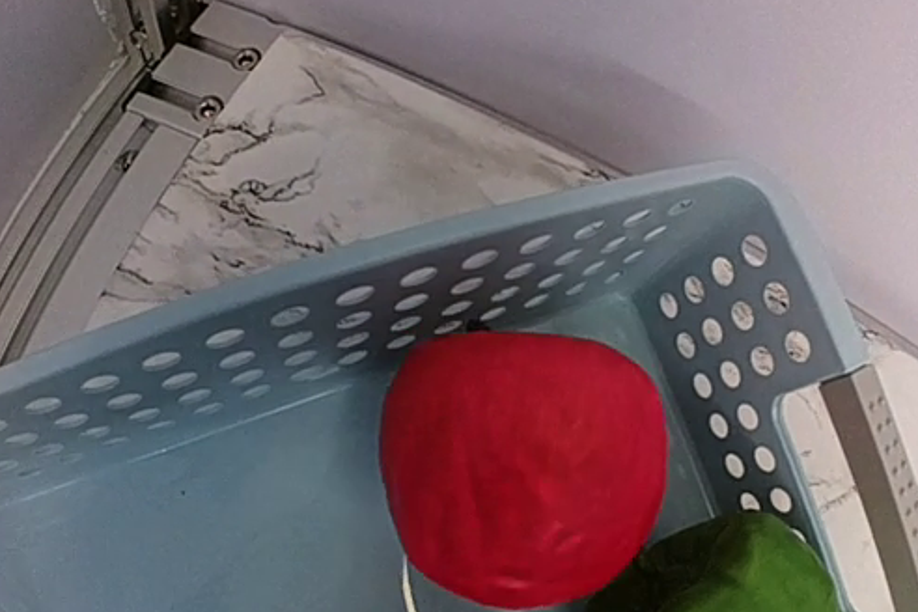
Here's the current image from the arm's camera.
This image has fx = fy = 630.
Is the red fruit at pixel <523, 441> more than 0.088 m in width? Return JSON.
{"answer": false}

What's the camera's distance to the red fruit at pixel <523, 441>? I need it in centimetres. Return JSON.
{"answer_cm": 13.6}

